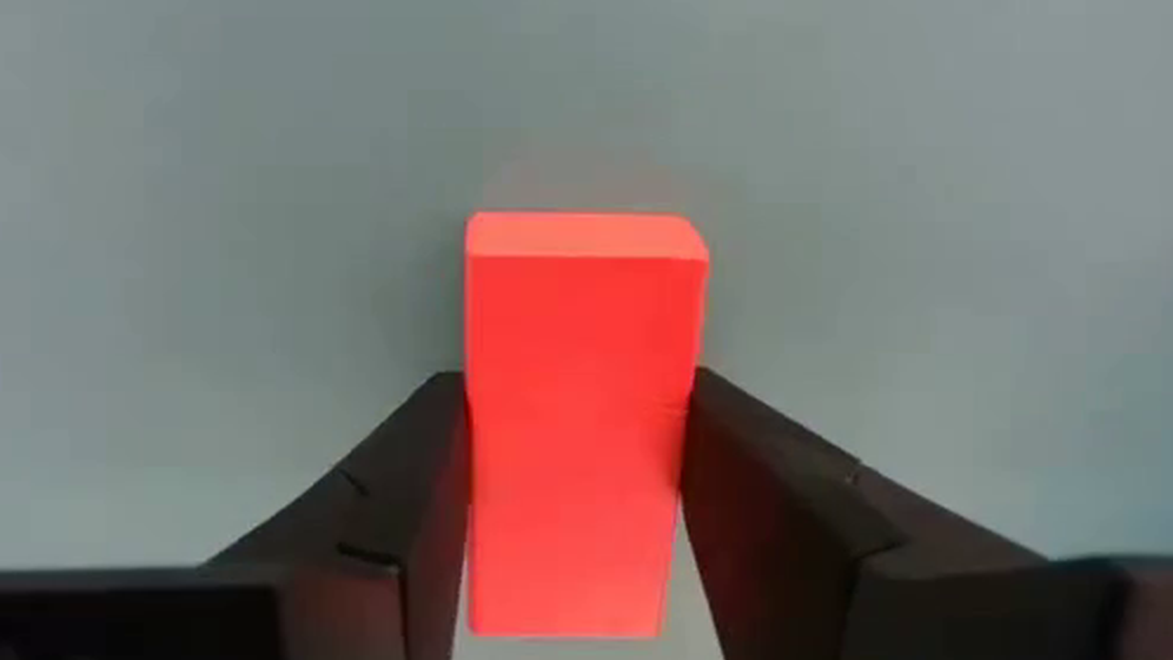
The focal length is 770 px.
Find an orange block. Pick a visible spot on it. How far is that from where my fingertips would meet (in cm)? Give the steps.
Where the fingertips would meet: pixel (589, 411), depth ≈ 10.9 cm
Orange block: pixel (585, 279), depth ≈ 9.0 cm
Ahead = object depth − fingertip depth = 9.0 − 10.9 = -1.9 cm
Right of the fingertips ≈ -0.2 cm
Down from the fingertips ≈ -1.9 cm
Total distance = √(ahead² + right² + down²) = √((-1.9)² + (-0.2)² + (-1.9)²) = 2.7 cm
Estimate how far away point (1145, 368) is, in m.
0.12
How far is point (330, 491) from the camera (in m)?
0.07
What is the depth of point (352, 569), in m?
0.06
